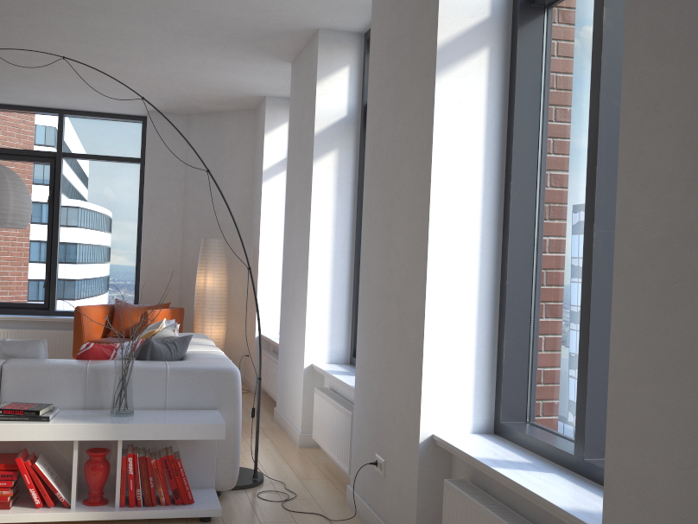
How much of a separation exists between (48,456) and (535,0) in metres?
3.18

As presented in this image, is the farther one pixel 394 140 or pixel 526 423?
pixel 394 140

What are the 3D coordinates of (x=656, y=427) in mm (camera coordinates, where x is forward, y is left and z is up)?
(1818, -717, -386)

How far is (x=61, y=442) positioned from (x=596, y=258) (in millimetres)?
2770

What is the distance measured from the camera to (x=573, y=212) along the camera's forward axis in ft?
10.0

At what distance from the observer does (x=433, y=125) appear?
10.7 feet

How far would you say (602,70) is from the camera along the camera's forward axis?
107 inches

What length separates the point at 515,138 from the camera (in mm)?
3309

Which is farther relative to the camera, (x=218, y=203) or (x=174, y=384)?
(x=218, y=203)

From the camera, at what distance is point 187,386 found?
405 centimetres

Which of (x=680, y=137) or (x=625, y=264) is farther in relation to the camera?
(x=625, y=264)

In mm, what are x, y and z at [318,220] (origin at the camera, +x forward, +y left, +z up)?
(5496, 222, 294)

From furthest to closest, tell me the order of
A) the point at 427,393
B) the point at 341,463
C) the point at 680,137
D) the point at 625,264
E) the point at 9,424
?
the point at 341,463, the point at 9,424, the point at 427,393, the point at 625,264, the point at 680,137

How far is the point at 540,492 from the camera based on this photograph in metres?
2.46

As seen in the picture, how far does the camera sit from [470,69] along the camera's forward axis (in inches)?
130

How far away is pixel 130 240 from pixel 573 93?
6.96 metres

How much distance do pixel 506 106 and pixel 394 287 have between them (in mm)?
967

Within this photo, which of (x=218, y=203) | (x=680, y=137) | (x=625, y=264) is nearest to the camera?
(x=680, y=137)

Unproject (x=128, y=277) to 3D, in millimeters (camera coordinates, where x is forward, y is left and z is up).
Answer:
(9089, 2650, -181)

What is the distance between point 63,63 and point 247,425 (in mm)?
3574

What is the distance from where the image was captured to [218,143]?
8.58 metres

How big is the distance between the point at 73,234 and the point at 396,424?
6487 millimetres

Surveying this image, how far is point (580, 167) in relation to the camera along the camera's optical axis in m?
3.03
